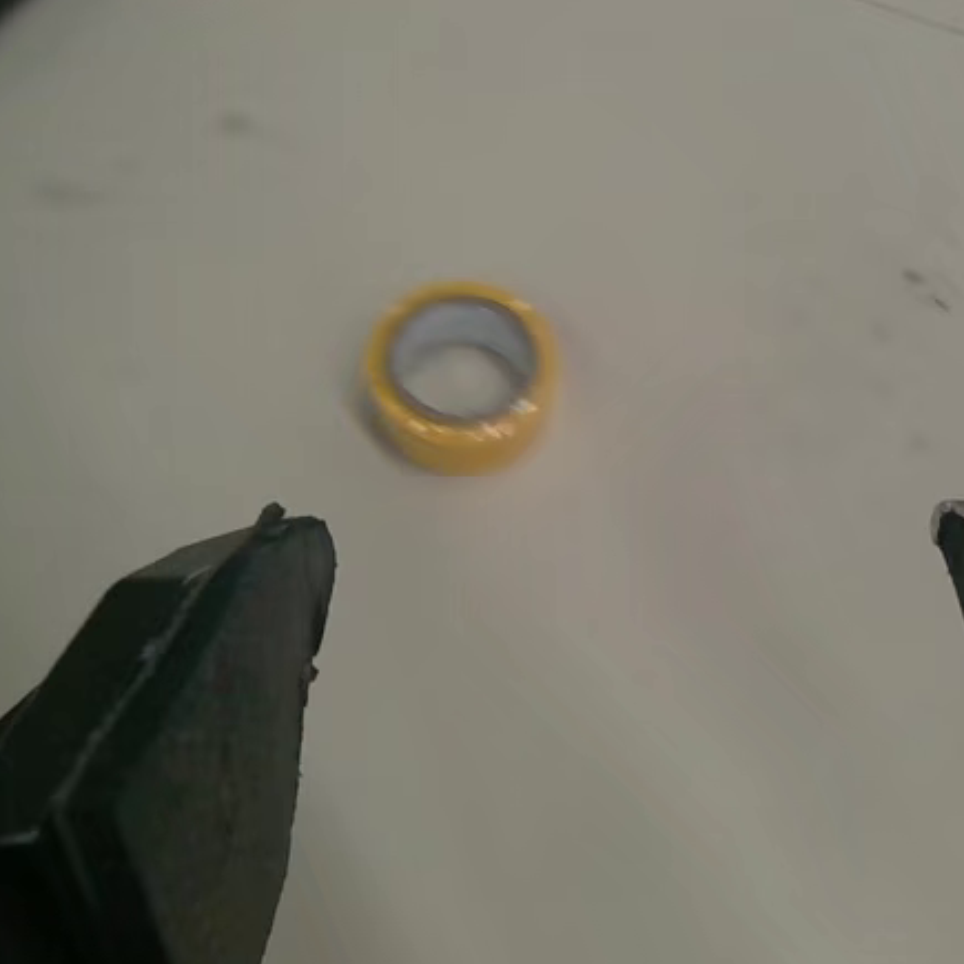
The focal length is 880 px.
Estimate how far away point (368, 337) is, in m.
0.230
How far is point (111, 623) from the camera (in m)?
0.068
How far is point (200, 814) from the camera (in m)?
0.064
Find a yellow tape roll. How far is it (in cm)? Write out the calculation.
Location: (450, 313)
Edges: (364, 377), (555, 377)
Size in the image = 555 - 364 = 191 px
Real size ~ 4.5 cm
Depth = focal length * real size / size in the image = 880 * 4.5 / 191 = 20.7 cm
